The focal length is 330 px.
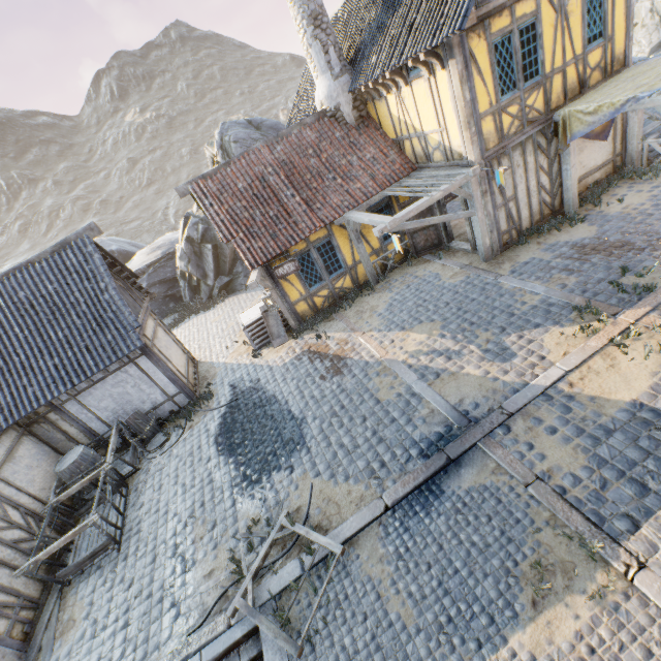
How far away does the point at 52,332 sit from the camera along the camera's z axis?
9.27 meters

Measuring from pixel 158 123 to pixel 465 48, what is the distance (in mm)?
88583

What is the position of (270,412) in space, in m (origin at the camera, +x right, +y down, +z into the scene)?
(-1.71, 2.32, 9.34)

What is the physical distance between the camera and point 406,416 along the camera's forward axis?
723 cm

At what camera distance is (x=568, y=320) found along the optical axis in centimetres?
736

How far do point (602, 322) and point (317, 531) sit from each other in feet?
23.4

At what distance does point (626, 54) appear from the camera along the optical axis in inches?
370

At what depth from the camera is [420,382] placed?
780 centimetres

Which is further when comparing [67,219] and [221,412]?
[67,219]

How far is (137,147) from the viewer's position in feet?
232

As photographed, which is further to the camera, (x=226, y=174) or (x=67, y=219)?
(x=67, y=219)

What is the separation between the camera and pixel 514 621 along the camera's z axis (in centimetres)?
416

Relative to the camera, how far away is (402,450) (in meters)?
6.64

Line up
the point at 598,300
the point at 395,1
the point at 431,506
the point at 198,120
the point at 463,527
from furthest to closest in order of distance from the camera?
the point at 198,120, the point at 395,1, the point at 598,300, the point at 431,506, the point at 463,527

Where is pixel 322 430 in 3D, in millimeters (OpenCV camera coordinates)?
(-187, 2407, 7980)

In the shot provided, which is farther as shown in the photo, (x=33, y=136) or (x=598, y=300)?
(x=33, y=136)

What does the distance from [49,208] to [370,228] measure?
7418cm

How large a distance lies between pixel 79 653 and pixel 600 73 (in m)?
18.5

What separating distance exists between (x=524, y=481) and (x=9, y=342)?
12.8 metres

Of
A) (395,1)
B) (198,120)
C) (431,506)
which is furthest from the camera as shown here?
(198,120)

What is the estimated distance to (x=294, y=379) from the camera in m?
10.0

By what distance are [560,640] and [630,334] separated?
526 cm

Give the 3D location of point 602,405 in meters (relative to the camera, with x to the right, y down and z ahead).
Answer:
(4.67, 1.29, 5.67)
